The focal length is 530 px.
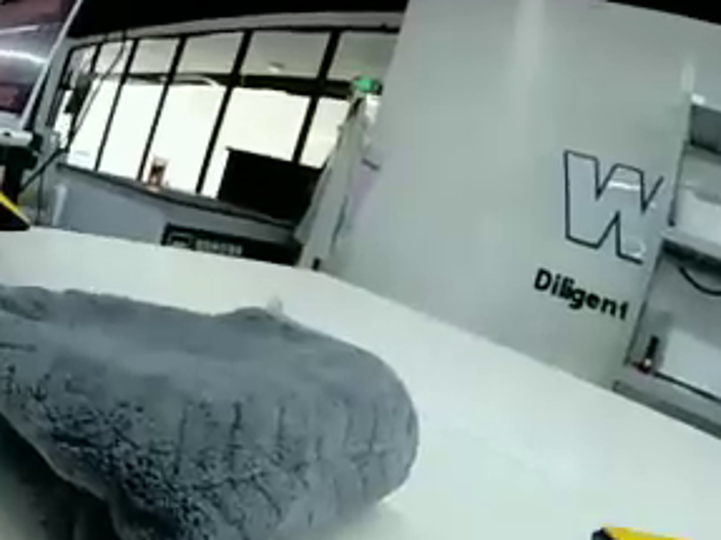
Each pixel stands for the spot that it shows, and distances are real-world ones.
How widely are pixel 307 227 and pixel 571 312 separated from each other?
1.429m

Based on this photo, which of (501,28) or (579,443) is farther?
(501,28)

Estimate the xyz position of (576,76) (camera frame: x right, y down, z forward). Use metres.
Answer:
(1.195, -1.039, 2.585)

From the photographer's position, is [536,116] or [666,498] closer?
[666,498]

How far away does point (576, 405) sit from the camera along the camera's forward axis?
694 mm

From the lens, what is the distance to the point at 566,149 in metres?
2.601

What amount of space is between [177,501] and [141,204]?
242.4 centimetres

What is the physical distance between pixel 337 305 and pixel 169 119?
4.718m

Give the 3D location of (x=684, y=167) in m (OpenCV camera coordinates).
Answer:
(1.633, -0.517, 2.265)

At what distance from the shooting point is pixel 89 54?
5458 millimetres

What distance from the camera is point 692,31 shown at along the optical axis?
2273 millimetres

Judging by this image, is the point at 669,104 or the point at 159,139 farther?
the point at 159,139

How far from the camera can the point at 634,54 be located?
2438 millimetres

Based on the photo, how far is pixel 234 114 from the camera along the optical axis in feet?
14.791

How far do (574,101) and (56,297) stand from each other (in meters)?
2.860

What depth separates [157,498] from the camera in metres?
0.124

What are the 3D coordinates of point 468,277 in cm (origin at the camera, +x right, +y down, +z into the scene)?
(56.9, 3.7, 275.5)

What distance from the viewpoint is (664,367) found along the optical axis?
6.497 ft

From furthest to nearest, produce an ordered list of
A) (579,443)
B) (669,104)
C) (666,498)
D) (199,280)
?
(669,104)
(199,280)
(579,443)
(666,498)

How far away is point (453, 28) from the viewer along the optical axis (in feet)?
9.177

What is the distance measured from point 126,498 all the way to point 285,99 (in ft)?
14.401

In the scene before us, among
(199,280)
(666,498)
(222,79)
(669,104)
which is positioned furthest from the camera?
(222,79)

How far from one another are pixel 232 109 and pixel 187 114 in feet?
2.016
